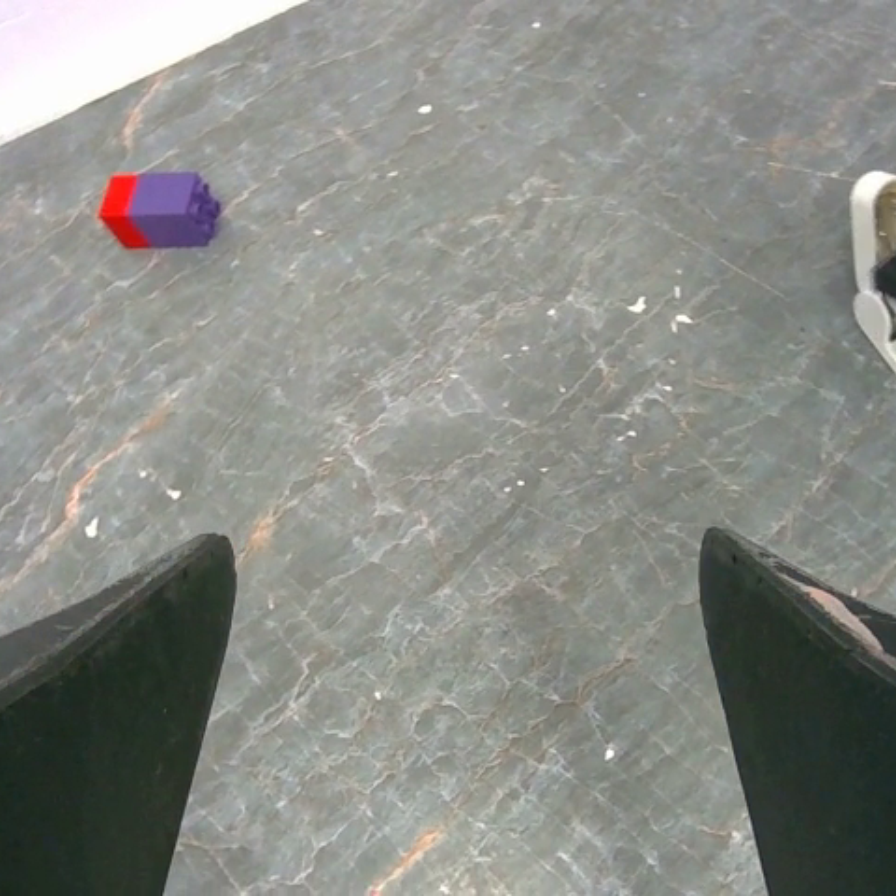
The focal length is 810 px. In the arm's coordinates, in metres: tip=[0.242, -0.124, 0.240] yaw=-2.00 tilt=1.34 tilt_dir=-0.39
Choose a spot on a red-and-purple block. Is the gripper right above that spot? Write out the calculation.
Red-and-purple block: at (161, 206)
Spot straight below the gripper: (554, 720)
Error right in the image ≈ -0.212 m
Error up in the image ≈ 0.289 m
Image right, in the arm's axes = (cos(yaw), sin(yaw)) = (cos(-2.00), sin(-2.00)) = (-0.416, -0.909)
Image up, in the arm's axes = (-sin(yaw), cos(yaw)) = (0.909, -0.416)
Move = error right · image right + error up · image up = -0.212 · (-0.416, -0.909) + 0.289 · (0.909, -0.416) = (0.351, 0.072) m
Goal = tip + move = (0.242, -0.124) + (0.351, 0.072) = (0.593, -0.052) m
Length of the move = √(0.351² + 0.072²) = 0.358 m
Lined up (within 0.02 m)? 0.358 ≥ 0.02, so no
